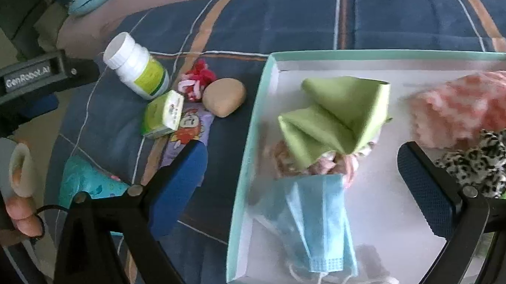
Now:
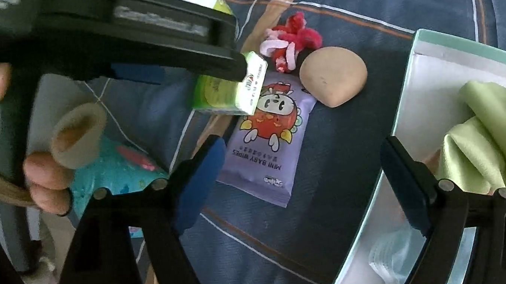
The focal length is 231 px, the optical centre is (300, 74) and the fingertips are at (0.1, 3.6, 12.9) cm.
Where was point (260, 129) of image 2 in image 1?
[182, 139]
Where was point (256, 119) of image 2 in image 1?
[179, 133]
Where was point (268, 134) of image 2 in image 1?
[186, 141]
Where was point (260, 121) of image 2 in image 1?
[181, 134]
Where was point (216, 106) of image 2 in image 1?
[154, 128]
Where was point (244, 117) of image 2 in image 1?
[172, 133]
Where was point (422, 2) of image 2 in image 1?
[290, 31]
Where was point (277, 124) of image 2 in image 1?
[190, 133]
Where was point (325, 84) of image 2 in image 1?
[214, 102]
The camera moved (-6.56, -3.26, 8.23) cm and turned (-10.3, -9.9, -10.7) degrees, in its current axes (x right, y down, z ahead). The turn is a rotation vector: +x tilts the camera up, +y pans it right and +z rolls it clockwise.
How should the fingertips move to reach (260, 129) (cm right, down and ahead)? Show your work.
Match in image 1: (182, 139)
Lens distortion: too large to triangulate
Estimated depth ≈ 16.1 cm
Right of the camera ≈ -2.9 cm
Down from the camera ≈ 4.0 cm
From the fingertips = (right, down, depth) − fingertips = (-2.9, 4.0, 16.1) − (0.1, 3.6, 12.9) = (-3.0, 0.4, 3.2) cm
Between the fingers? no
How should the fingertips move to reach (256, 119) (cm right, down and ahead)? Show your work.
Match in image 1: (179, 133)
Lens distortion: too large to triangulate
Estimated depth ≈ 16.6 cm
Right of the camera = (x − centre x) × depth / focal length = (256 − 300) × 16.6 / 231 = -3.2 cm
Down from the camera = (y − centre y) × depth / focal length = (119 − 74) × 16.6 / 231 = 3.2 cm
From the fingertips = (right, down, depth) − fingertips = (-3.2, 3.2, 16.6) − (0.1, 3.6, 12.9) = (-3.3, -0.4, 3.7) cm
Between the fingers? no
